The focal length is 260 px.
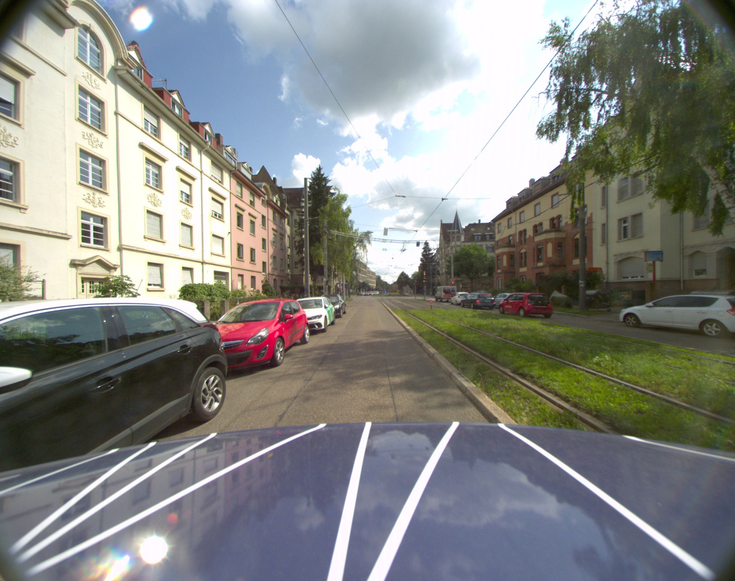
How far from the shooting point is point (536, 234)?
1312 inches

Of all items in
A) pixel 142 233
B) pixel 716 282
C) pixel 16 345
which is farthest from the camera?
pixel 716 282

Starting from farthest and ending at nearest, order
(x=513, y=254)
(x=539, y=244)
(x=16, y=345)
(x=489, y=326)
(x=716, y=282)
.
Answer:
(x=513, y=254)
(x=539, y=244)
(x=716, y=282)
(x=489, y=326)
(x=16, y=345)

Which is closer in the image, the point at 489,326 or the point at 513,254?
the point at 489,326

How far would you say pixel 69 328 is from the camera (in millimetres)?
2031

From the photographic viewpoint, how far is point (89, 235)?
14.1m

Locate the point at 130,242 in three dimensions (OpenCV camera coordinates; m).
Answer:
(-13.58, -2.90, 14.67)

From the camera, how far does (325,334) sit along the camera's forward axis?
33.7 ft

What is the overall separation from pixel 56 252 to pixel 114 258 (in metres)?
2.66

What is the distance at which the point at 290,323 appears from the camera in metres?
6.29

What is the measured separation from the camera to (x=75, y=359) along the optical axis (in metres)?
3.01

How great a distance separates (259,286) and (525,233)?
3884cm

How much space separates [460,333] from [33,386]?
9868mm

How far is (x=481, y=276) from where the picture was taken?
2947 inches

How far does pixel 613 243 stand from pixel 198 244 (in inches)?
1398

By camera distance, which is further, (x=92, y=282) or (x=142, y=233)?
(x=142, y=233)

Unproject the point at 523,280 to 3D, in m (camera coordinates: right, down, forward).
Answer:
(24.34, -1.92, 40.52)

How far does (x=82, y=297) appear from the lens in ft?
40.7

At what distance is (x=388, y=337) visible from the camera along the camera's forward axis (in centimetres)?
936

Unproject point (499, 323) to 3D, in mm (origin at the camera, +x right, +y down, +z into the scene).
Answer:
(6476, 1478, 12814)

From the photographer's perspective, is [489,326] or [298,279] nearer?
[489,326]

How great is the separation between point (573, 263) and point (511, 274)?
38.2 ft

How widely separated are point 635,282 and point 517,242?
21.3m
